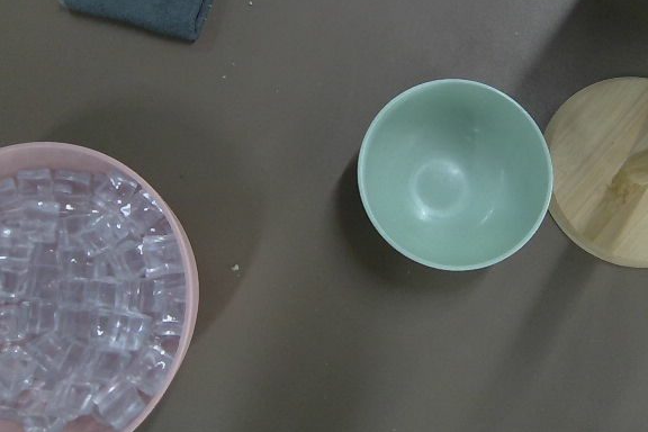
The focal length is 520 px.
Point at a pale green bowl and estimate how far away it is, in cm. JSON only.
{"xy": [456, 168], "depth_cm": 40.5}
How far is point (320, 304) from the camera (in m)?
0.401
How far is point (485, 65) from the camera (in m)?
0.431
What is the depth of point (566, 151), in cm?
40.7
